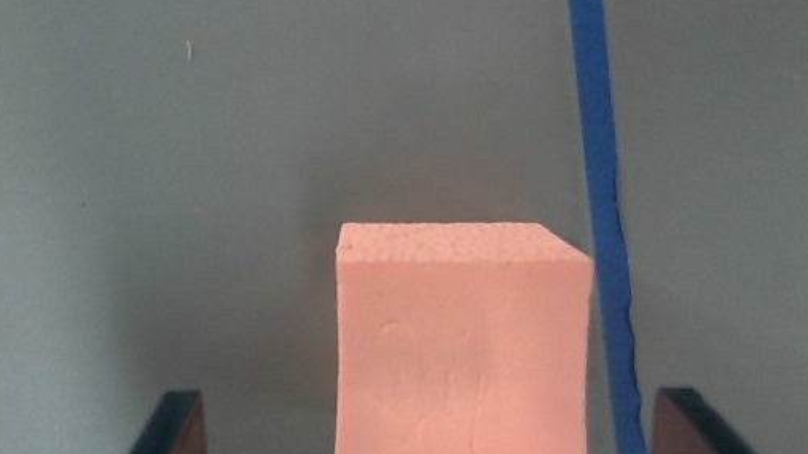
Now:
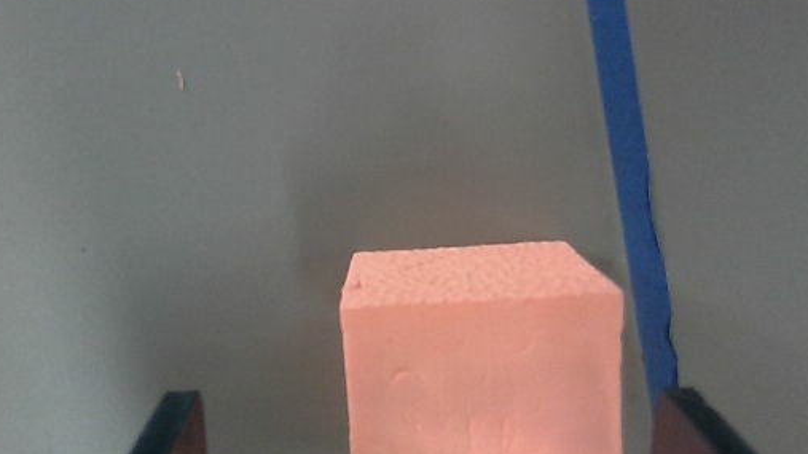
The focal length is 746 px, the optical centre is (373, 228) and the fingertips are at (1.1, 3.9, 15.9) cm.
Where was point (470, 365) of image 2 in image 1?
[452, 321]
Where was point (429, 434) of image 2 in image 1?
[412, 383]
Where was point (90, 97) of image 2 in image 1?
[99, 63]
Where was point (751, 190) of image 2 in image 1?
[708, 188]
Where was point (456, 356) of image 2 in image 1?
[440, 311]
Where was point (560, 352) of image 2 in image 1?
[533, 313]
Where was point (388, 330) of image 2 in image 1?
[379, 284]
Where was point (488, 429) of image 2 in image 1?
[465, 381]
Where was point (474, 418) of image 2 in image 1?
[453, 370]
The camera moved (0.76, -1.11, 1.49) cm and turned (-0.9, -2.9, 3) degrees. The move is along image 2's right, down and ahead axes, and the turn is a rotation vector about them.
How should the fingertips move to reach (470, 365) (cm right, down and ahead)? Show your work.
Match in image 1: (452, 321)
Lens distortion: small
With the camera's turn undone = (452, 321) rotated by (0.9, 2.9, -3) degrees = (495, 304)
Disparity in y = 304 - 365 = -61 px
Pixels from centre = 304 - 228 = 76 px
Depth = (focal length * move down - pixels from centre * move ahead) / disparity = (746 * (-1.11) - 76 * 1.49) / (-61) = (-828.06 - 113.24) / (-61) = -941.3 / (-61) = 15.4 cm
Right of the camera = (x - centre x) * depth / focal length = (470 - 373) * 15.4 / 746 = 2.0 cm
Down from the camera = (y - centre y) * depth / focal length = (365 - 228) * 15.4 / 746 = 2.8 cm
Offset = (right, down, depth) - fingertips = (2.0, 2.8, 15.4) - (1.1, 3.9, 15.9) = (0.9, -1.1, -0.5) cm
Between the fingers? maybe
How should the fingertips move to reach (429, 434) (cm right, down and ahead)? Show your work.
Match in image 1: (412, 383)
Lens distortion: small
With the camera's turn undone = (412, 383) rotated by (0.9, 2.9, -3) degrees = (458, 368)
Disparity in y = 368 - 434 = -66 px
Pixels from centre = 368 - 228 = 140 px
Depth = (focal length * move down - pixels from centre * move ahead) / disparity = (746 * (-1.11) - 140 * 1.49) / (-66) = (-828.06 - 208.6) / (-66) = -1036.66 / (-66) = 15.7 cm
Right of the camera = (x - centre x) * depth / focal length = (429 - 373) * 15.7 / 746 = 1.2 cm
Down from the camera = (y - centre y) * depth / focal length = (434 - 228) * 15.7 / 746 = 4.3 cm
Offset = (right, down, depth) - fingertips = (1.2, 4.3, 15.7) - (1.1, 3.9, 15.9) = (0.1, 0.4, -0.2) cm
Between the fingers? yes
